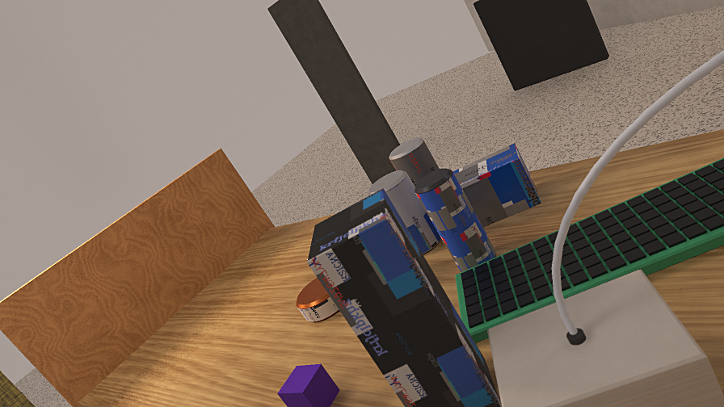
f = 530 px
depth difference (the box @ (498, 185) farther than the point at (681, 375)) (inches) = 16.7
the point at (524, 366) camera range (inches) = 15.3
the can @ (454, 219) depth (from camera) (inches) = 25.7
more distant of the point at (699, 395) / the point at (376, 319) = point at (376, 319)
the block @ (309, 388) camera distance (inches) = 23.1
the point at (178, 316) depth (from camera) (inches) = 46.2
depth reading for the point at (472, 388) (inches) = 18.0
